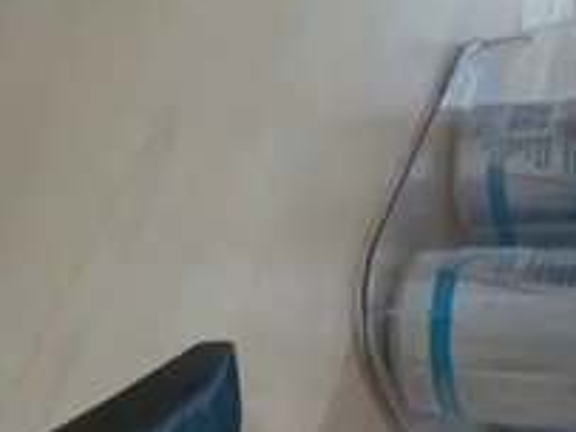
The actual distance between the spot at (480, 353) and the spot at (12, 214) is close to 136mm.
The camera sees the spot at (12, 214) at a depth of 162mm.
Going straight from the spot at (472, 129) to the spot at (432, 223) covers 40mm.
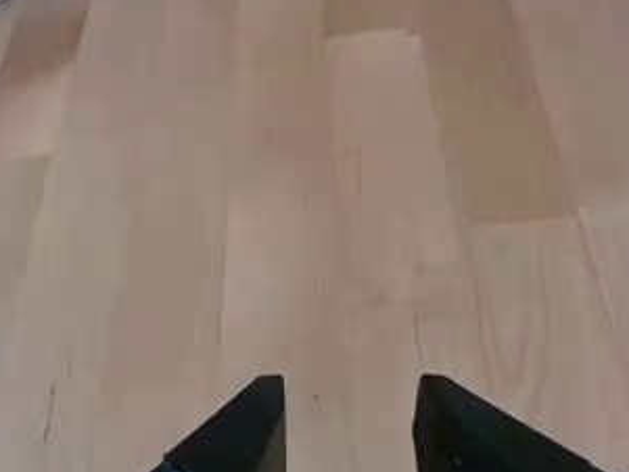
The actual distance between the spot at (47, 272) and the spot at (590, 145) is close to 235mm.
The camera sees the spot at (47, 272) at a depth of 286mm.
Going straight from the spot at (107, 19) to the spot at (454, 435) covers 370mm.
